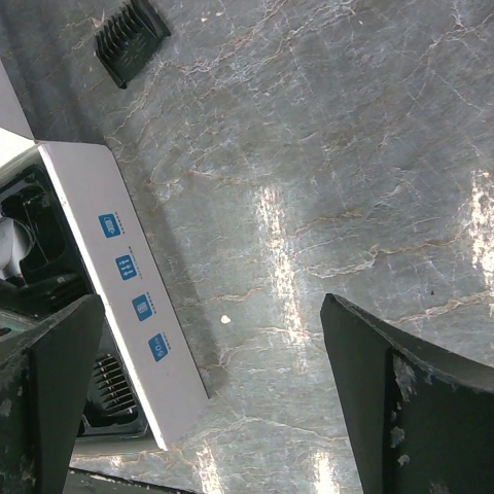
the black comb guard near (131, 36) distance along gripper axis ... 7.5 in.
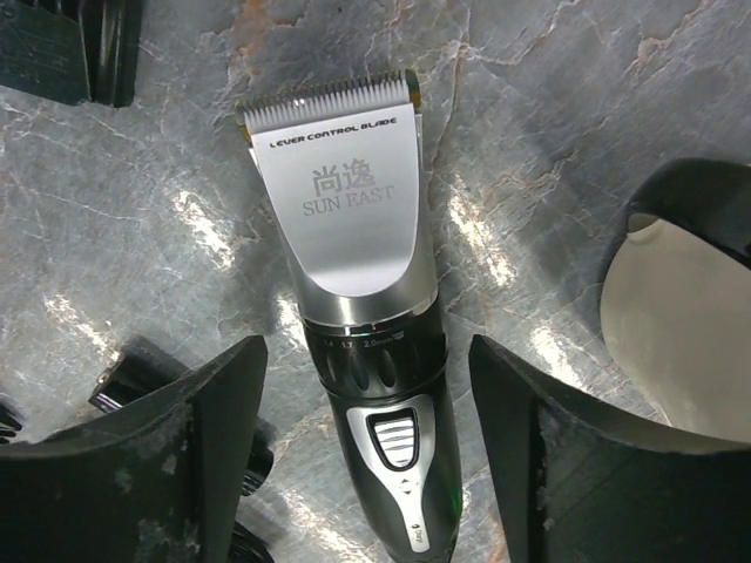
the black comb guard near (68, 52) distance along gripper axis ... 1.4 in.
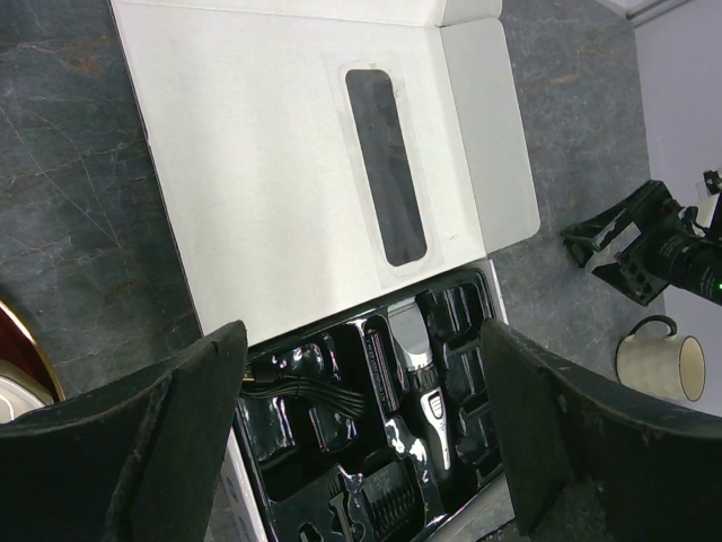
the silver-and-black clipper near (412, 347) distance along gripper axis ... 4.2 in.
